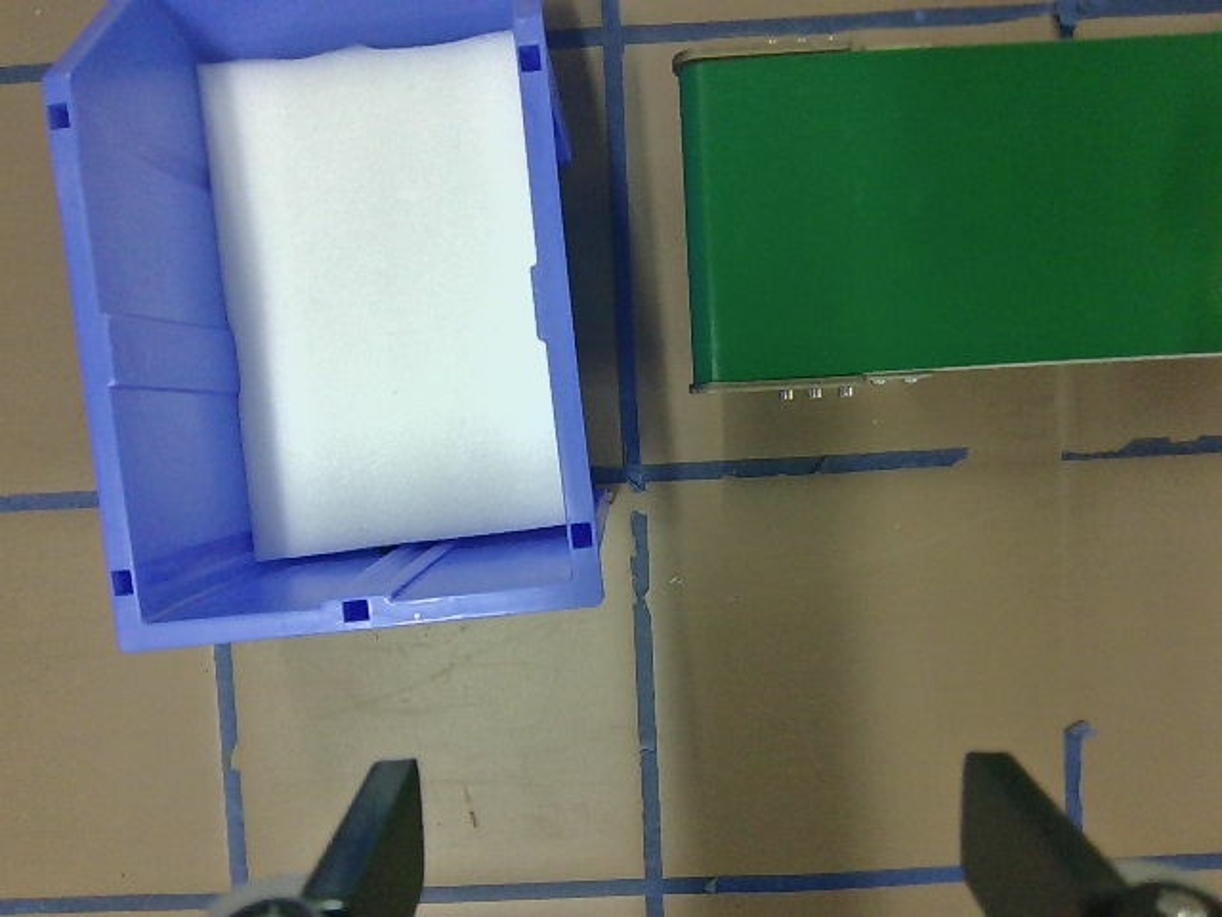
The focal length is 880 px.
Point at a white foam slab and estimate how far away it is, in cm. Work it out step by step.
Position in the image: (371, 182)
Opposite edges: (355, 48), (412, 539)
Size in pixels = sqrt((412 - 355)**2 + (539 - 48)**2) = 494 px
Physical size ~ 25.1 cm
Depth = focal length * physical size / size in pixels = 880 * 25.1 / 494 = 44.7 cm
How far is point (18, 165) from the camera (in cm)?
48.9
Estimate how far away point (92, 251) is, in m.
0.355
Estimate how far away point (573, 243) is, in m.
0.484
